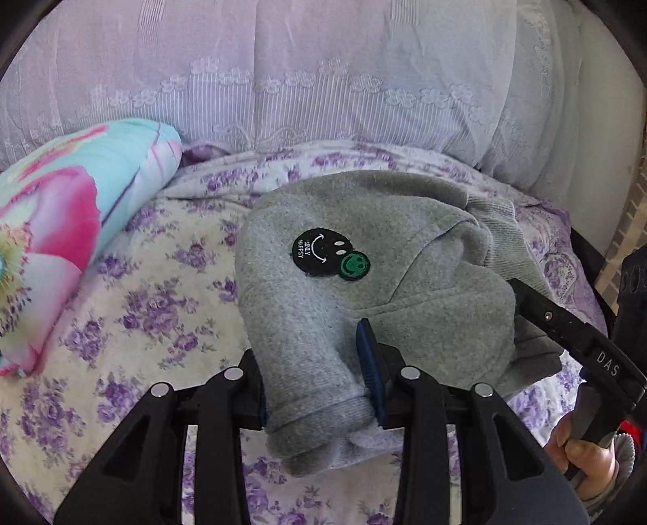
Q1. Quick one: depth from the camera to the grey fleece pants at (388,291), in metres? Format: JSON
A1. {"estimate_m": 0.131}

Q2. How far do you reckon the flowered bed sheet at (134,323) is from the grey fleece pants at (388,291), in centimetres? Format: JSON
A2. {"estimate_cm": 21.2}

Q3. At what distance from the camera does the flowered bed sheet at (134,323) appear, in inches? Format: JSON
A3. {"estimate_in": 6.8}

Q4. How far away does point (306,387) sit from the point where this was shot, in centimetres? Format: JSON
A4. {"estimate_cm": 7.9}

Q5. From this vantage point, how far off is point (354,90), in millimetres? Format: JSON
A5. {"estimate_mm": 328}

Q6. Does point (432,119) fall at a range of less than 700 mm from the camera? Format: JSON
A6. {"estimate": true}

